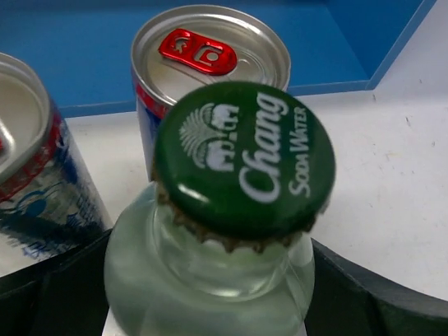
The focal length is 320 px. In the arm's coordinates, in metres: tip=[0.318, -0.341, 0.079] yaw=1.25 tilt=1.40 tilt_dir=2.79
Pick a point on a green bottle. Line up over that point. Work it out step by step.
Green bottle: pixel (210, 279)
Going straight down, the gripper lands at: (206, 238)
Error right in the image ≈ -0.005 m
Error up in the image ≈ -0.036 m
Image right, in the arm's axes = (cos(yaw), sin(yaw)) = (cos(1.25), sin(1.25)) = (0.315, 0.949)
Image up, in the arm's axes = (-sin(yaw), cos(yaw)) = (-0.949, 0.315)
Move = error right · image right + error up · image up = -0.005 · (0.315, 0.949) + (-0.036) · (-0.949, 0.315) = (0.033, -0.016) m
New position = tip + move = (0.318, -0.341) + (0.033, -0.016) = (0.351, -0.357) m
Distance to move = √(0.033² + (-0.016)²) = 0.037 m
Lined up to begin with (within 0.02 m)? 0.037 ≥ 0.02, so no
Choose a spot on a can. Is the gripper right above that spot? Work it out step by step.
Can: pixel (191, 47)
Going straight down, the gripper lands at: (206, 238)
Error right in the image ≈ -0.014 m
Error up in the image ≈ 0.035 m
Image right, in the arm's axes = (cos(yaw), sin(yaw)) = (cos(1.25), sin(1.25)) = (0.315, 0.949)
Image up, in the arm's axes = (-sin(yaw), cos(yaw)) = (-0.949, 0.315)
Move = error right · image right + error up · image up = -0.014 · (0.315, 0.949) + 0.035 · (-0.949, 0.315) = (-0.038, -0.002) m
New position = tip + move = (0.318, -0.341) + (-0.038, -0.002) = (0.280, -0.343) m
Distance to move = √((-0.038)² + (-0.002)²) = 0.038 m
Lined up (within 0.02 m)? 0.038 ≥ 0.02, so no
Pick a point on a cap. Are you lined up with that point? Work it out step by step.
Cap: pixel (245, 161)
Going straight down, the gripper lands at: (206, 238)
Error right in the image ≈ -0.003 m
Error up in the image ≈ -0.022 m (measured in the arm's xy plane; from this camera angle, the point appears above the landing spot)
Image right, in the arm's axes = (cos(yaw), sin(yaw)) = (cos(1.25), sin(1.25)) = (0.315, 0.949)
Image up, in the arm's axes = (-sin(yaw), cos(yaw)) = (-0.949, 0.315)
Move = error right · image right + error up · image up = -0.003 · (0.315, 0.949) + (-0.022) · (-0.949, 0.315) = (0.020, -0.010) m
New position = tip + move = (0.318, -0.341) + (0.020, -0.010) = (0.338, -0.351) m
Distance to move = √(0.020² + (-0.010)²) = 0.022 m
Lined up (within 0.02 m)? 0.022 ≥ 0.02, so no
